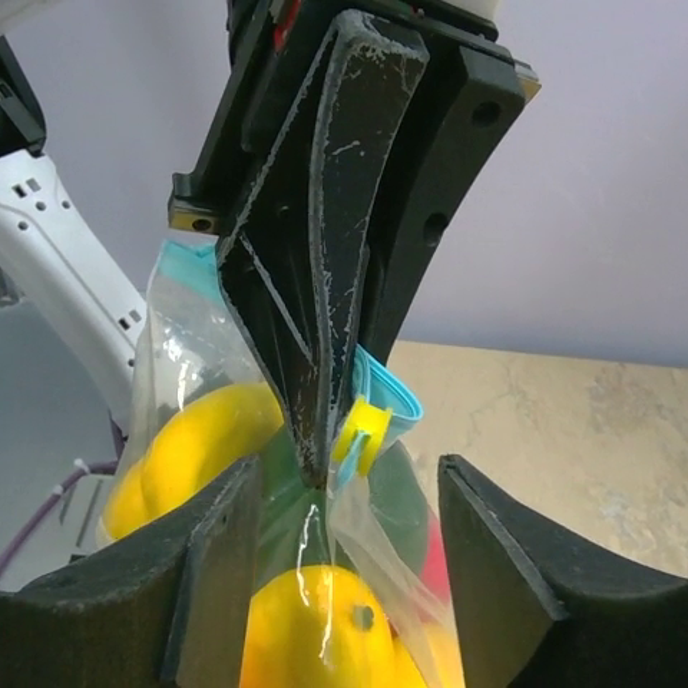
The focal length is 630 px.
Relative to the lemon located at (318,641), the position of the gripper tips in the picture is higher.
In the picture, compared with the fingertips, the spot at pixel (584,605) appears lower.
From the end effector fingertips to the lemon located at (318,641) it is 0.052 meters.
